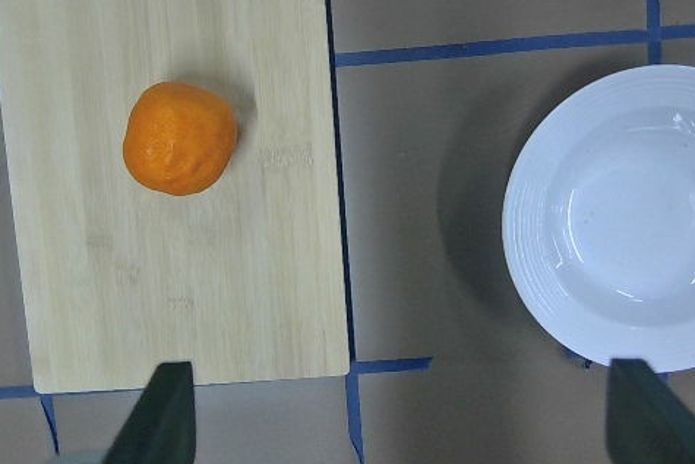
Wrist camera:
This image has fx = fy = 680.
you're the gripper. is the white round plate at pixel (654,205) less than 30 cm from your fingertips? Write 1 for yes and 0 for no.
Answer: 0
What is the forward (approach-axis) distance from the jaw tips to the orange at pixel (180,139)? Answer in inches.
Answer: 11 in
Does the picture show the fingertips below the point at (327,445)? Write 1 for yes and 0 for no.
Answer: 0
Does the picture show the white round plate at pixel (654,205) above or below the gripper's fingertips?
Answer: above
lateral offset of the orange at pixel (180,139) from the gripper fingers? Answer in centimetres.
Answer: 12 cm to the left
